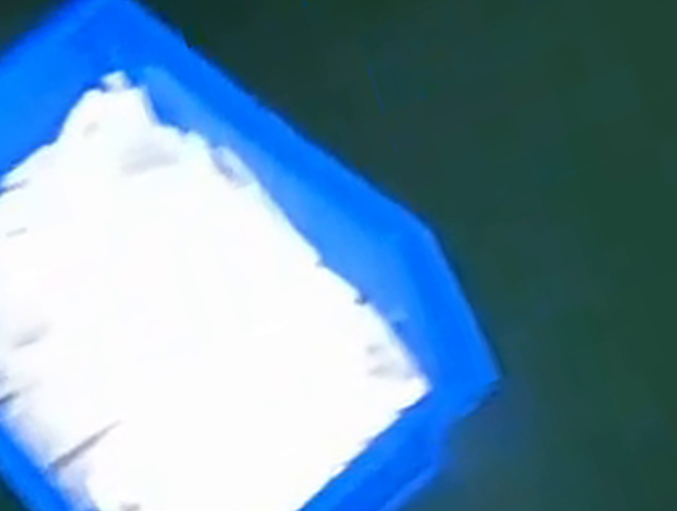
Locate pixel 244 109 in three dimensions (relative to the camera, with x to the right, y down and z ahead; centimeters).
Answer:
(-2.3, -3.5, 38.6)

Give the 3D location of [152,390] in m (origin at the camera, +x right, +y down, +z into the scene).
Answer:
(-0.047, 0.034, 0.390)

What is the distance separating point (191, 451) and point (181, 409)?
1.1 centimetres

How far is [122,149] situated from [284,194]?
53 millimetres

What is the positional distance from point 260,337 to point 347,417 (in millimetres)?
30

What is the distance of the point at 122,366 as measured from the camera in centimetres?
39.2

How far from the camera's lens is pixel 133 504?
378mm

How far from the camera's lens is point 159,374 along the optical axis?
0.392 metres

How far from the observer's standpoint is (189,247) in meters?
0.406

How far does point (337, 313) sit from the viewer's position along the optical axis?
397 millimetres

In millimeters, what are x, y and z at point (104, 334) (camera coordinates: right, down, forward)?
(-59, 20, 396)

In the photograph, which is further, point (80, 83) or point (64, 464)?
point (80, 83)

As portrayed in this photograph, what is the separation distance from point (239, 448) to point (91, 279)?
59 mm

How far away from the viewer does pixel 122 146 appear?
0.416m

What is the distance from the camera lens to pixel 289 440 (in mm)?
388

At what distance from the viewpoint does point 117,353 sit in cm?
39.4

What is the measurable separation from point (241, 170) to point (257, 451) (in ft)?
0.234

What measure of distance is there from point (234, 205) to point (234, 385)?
48 mm

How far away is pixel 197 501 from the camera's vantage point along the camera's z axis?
381mm
